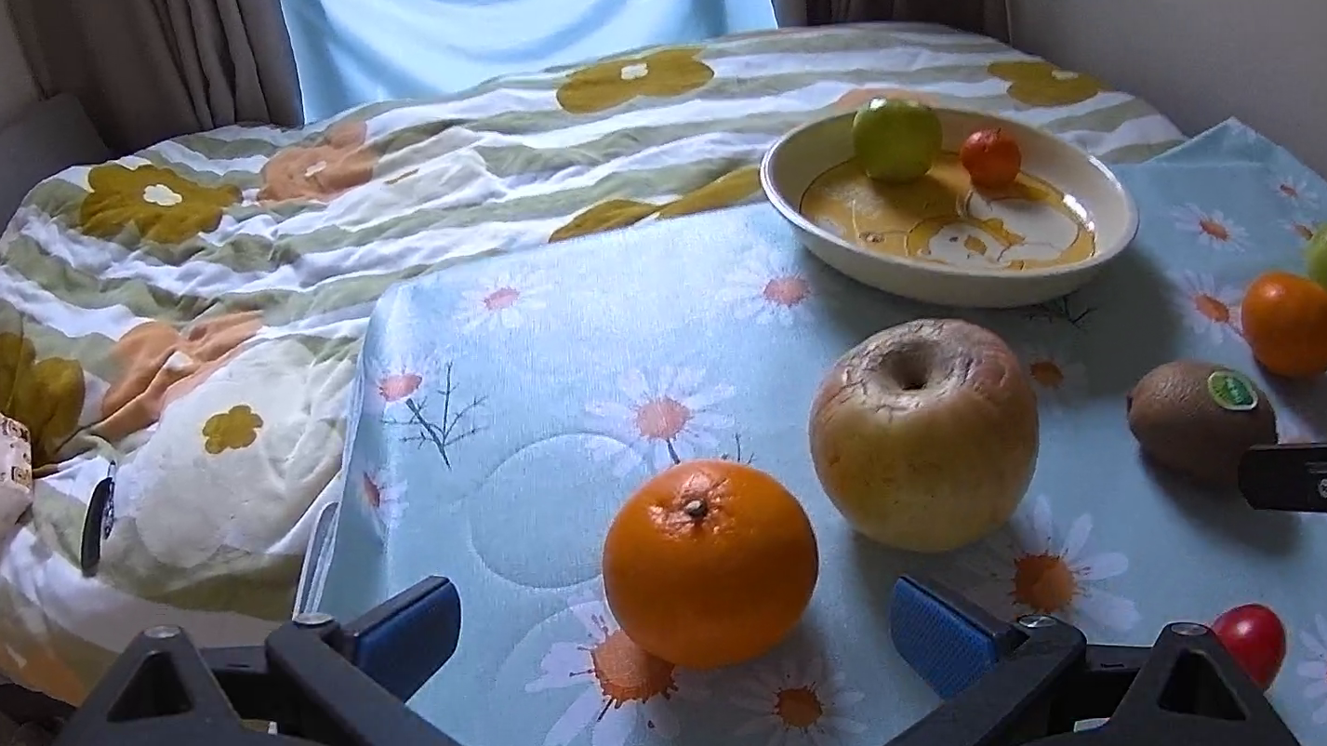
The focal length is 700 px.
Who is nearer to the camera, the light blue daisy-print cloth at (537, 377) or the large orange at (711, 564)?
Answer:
The large orange
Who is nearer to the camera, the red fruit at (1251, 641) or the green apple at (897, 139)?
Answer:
The red fruit
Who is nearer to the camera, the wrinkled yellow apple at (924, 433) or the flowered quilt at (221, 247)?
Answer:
The wrinkled yellow apple
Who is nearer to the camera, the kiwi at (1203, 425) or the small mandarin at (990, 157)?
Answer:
The kiwi
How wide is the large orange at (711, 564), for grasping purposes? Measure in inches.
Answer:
2.3 inches
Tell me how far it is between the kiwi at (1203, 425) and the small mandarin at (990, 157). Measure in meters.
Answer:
0.215 meters
